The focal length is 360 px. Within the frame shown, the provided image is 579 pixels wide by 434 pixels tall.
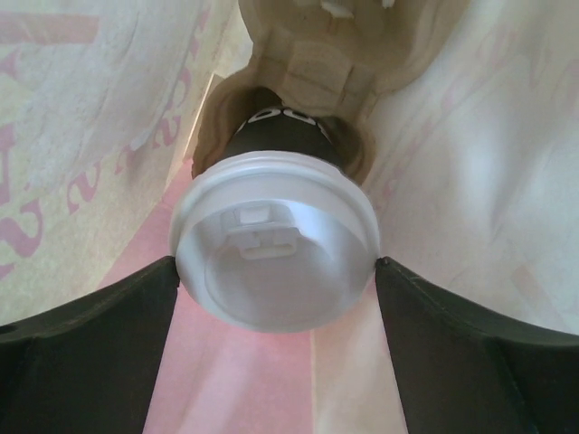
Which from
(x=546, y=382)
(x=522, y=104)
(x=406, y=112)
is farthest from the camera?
(x=406, y=112)

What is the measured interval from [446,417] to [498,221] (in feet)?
0.570

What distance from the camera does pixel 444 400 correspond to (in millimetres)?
84

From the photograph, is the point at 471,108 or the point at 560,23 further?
the point at 471,108

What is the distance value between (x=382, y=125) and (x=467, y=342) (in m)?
0.188

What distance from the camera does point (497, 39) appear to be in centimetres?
18.5

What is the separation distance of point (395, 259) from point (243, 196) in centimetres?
17.9

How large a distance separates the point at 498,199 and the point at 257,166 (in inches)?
6.48

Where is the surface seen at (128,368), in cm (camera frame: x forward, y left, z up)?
(10.3, 4.8, -4.3)

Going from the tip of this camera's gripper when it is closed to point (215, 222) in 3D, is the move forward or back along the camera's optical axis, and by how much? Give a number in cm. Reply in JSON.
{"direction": "back", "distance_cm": 1.9}

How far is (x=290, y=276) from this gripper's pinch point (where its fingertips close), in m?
0.008

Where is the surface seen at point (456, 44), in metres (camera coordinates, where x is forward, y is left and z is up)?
(0.196, -0.092, 0.099)

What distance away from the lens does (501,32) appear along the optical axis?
0.183 meters

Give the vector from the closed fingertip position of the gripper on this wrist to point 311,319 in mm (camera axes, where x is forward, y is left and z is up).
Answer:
(12, -15, -26)

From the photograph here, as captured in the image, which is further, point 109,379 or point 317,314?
point 317,314

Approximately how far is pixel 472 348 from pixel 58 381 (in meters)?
0.085

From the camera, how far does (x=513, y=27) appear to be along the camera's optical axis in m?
0.180

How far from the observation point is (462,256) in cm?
24.3

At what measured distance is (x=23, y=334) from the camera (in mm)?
71

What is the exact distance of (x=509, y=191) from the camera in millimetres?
212

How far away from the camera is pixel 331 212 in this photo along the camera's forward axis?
12.9cm

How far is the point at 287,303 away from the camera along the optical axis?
0.156 meters

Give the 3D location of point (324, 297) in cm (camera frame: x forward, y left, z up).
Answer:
(15.3, -1.4, -3.3)

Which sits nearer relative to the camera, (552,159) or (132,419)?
(132,419)

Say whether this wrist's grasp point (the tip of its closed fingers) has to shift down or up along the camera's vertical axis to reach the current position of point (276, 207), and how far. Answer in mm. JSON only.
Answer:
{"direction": "up", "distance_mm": 24}

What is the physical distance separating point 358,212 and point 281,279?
4.2 centimetres

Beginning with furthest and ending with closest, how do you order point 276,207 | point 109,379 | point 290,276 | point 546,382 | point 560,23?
point 560,23, point 290,276, point 276,207, point 109,379, point 546,382
